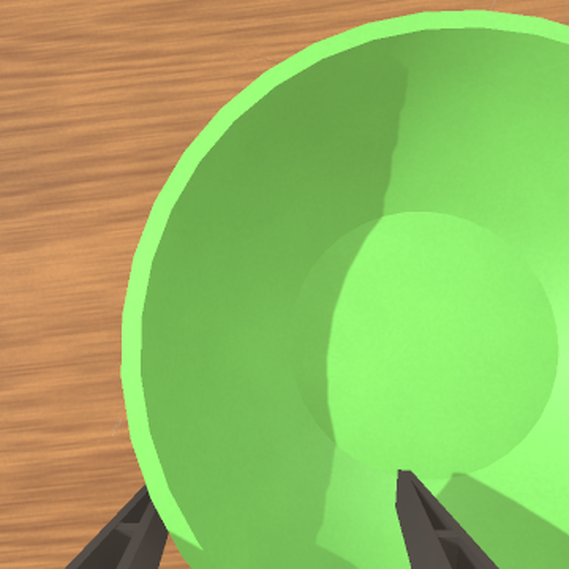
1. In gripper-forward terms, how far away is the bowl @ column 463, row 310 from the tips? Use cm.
2.2
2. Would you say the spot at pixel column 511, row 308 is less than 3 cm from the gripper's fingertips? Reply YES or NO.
NO.
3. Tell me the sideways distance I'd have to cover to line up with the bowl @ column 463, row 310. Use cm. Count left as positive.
-3.7
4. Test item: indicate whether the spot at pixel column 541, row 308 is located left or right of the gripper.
right
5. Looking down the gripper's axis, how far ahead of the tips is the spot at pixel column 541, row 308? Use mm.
22
